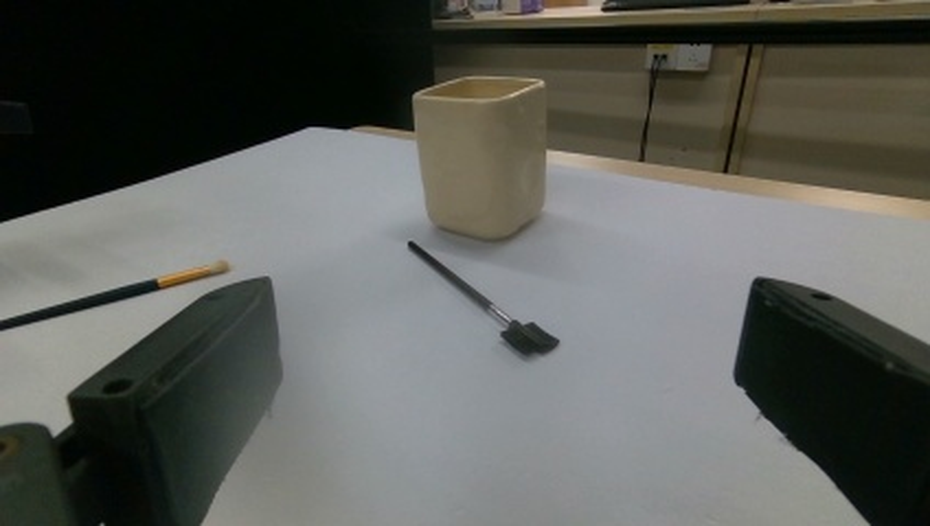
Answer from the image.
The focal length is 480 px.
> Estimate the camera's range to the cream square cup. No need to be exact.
13 inches
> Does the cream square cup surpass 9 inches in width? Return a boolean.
False
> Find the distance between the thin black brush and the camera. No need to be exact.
12 inches
